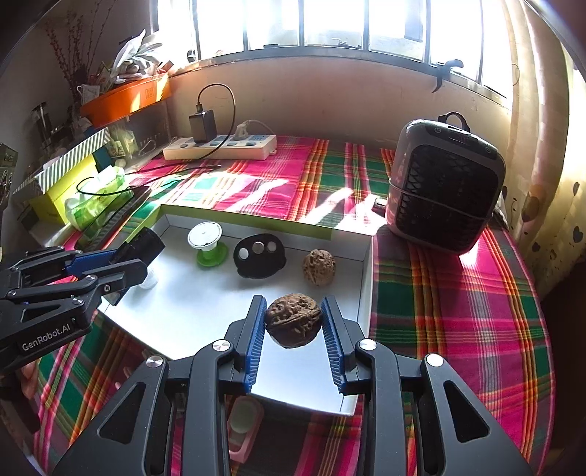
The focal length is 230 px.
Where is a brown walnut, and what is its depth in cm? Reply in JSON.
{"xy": [293, 324], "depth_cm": 10.5}
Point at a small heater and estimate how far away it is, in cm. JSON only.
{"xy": [443, 183], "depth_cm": 16.5}
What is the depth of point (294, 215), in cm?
26.6
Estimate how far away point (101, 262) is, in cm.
12.9
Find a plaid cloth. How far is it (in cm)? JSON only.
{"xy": [458, 311], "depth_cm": 16.6}
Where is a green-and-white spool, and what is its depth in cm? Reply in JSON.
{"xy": [206, 244], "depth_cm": 19.1}
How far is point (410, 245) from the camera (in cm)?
22.6
